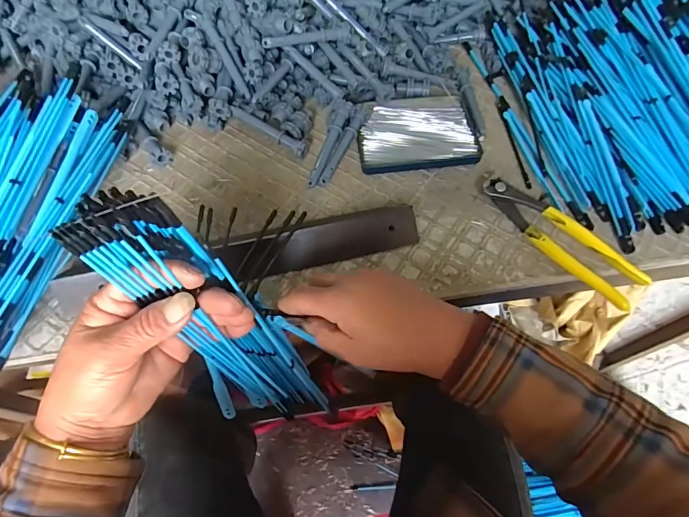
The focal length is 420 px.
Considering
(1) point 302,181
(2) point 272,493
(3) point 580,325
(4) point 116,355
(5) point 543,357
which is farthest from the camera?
(2) point 272,493

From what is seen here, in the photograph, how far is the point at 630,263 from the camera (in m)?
0.374

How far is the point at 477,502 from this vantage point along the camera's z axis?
0.424 meters

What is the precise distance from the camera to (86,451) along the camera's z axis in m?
0.258

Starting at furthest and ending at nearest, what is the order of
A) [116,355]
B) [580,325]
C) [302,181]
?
[580,325] → [302,181] → [116,355]

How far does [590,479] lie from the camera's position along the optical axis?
241mm

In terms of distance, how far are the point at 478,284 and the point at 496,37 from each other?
0.313m

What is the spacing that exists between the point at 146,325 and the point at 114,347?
0.067 ft

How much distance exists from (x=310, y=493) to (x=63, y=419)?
836mm

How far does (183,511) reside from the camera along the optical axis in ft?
1.414

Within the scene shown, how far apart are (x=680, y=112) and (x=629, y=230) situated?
0.414ft

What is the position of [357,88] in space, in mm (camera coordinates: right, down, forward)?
(14, -189, 463)

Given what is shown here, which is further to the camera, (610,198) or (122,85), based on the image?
(122,85)

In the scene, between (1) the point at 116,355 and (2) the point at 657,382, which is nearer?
(1) the point at 116,355

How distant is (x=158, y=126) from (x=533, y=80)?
16.28 inches

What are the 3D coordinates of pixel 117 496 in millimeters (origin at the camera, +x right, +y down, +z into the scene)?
(-146, 153, 268)

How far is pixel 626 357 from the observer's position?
2.992 ft

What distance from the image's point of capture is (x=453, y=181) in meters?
0.432

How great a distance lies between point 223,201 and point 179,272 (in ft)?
0.624

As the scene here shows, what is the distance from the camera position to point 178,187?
0.424 metres

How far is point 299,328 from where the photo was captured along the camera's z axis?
32.9cm

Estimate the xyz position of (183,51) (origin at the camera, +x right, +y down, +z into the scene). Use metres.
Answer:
(-0.172, -0.222, 0.446)

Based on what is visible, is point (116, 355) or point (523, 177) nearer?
point (116, 355)
